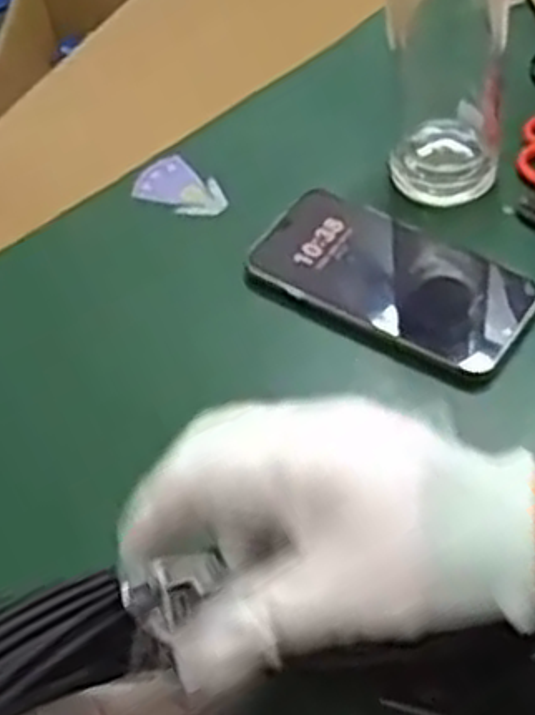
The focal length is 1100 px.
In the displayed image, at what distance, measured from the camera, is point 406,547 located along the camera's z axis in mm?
350

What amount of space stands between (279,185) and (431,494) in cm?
37.7

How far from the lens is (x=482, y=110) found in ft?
2.147

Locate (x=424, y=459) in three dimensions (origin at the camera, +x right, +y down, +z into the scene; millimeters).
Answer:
(51, 33, 358)

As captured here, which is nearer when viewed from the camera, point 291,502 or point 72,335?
point 291,502

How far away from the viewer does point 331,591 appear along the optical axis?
0.352 meters

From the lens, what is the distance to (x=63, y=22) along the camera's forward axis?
175.0 centimetres

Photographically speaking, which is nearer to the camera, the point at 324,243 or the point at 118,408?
the point at 324,243

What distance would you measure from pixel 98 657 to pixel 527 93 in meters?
0.470

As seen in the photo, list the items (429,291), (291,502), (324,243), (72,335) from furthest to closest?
1. (429,291)
2. (72,335)
3. (324,243)
4. (291,502)

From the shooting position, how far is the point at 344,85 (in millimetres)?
675

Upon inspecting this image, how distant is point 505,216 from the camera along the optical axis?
651 mm

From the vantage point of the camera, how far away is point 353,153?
0.679 m

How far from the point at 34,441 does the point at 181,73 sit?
93.3cm

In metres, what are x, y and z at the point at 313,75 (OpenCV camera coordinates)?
(0.029, -0.174, 0.683)

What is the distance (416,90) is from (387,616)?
0.394 meters

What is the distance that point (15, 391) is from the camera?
70.6 centimetres

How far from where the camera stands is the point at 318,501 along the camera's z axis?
35.1 cm

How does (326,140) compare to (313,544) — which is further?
(326,140)

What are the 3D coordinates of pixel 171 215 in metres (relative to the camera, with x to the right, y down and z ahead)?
(-0.060, -0.090, 0.700)

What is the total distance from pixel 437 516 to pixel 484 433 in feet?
0.784

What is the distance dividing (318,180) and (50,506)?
0.267 metres

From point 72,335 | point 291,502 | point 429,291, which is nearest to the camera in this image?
point 291,502
